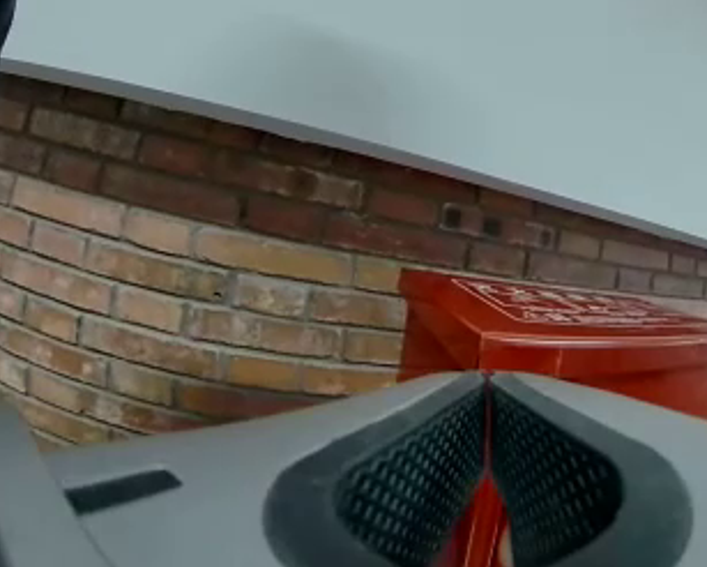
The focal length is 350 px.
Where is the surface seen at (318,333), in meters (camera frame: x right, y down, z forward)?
(-0.052, 0.074, 0.566)

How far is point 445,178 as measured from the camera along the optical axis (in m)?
0.538

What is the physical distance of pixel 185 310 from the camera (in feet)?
1.794

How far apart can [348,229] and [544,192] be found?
298mm

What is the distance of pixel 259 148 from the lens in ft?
1.695

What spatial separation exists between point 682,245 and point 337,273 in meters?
0.808

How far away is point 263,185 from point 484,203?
0.352 metres

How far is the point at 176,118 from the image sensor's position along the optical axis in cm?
50.1

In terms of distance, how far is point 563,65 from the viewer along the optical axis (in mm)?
385

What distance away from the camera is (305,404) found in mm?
581

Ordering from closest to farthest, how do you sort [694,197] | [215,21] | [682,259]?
1. [215,21]
2. [694,197]
3. [682,259]

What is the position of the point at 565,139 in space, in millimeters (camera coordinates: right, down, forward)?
(294, -202, 404)

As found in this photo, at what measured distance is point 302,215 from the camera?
0.537 metres

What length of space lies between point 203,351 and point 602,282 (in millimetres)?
720

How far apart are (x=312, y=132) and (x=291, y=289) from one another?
23.6cm

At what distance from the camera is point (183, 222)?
0.528 meters

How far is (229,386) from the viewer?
567 mm

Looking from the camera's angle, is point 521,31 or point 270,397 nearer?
point 521,31

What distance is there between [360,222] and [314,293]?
0.415 feet

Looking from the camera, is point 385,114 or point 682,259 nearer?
point 385,114

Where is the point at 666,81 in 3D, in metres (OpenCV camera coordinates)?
(0.562, -0.365, 0.392)

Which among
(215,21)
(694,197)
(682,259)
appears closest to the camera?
(215,21)
